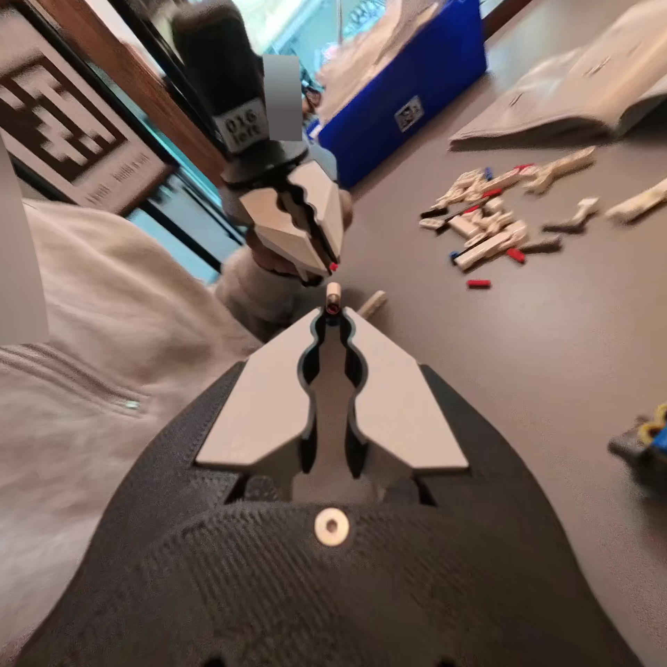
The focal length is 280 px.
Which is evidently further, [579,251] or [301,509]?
[579,251]

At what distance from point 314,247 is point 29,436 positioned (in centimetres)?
19.5

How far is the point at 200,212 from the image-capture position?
3.701m

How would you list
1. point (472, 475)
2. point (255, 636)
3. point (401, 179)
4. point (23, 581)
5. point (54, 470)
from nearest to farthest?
point (255, 636), point (472, 475), point (23, 581), point (54, 470), point (401, 179)

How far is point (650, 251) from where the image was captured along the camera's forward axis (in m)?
0.142

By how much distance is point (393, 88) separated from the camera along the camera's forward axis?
0.422 metres

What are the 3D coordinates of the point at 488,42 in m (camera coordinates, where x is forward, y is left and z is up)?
(0.514, -0.285, 0.534)

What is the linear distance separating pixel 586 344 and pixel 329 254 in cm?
13.6

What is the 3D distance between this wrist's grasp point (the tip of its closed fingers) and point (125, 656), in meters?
0.132

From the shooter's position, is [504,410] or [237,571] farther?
[504,410]

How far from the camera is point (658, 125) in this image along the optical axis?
0.606 feet

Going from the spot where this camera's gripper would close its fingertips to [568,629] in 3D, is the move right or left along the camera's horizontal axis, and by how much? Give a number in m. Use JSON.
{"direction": "right", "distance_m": 0.033}

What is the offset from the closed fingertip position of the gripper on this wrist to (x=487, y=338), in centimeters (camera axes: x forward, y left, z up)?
(1.7, -9.4, -1.7)

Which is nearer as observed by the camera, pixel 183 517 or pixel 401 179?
pixel 183 517

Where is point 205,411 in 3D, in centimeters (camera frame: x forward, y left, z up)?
(7.7, 3.5, -2.1)

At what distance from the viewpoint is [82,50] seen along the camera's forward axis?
1.247m

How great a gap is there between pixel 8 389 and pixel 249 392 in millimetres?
182

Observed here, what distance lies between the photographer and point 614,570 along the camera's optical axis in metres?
0.092

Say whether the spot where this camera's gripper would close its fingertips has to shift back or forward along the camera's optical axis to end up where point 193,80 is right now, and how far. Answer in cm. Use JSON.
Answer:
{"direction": "forward", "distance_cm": 3.2}

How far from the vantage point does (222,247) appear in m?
3.971

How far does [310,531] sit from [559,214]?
242 millimetres

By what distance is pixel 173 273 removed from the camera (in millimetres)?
315

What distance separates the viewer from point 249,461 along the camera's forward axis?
0.064m

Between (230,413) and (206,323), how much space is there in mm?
269

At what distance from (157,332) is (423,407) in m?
0.258

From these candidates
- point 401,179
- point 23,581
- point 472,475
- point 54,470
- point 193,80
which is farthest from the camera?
point 401,179

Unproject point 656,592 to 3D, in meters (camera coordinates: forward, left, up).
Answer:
(0.085, -0.098, -0.078)
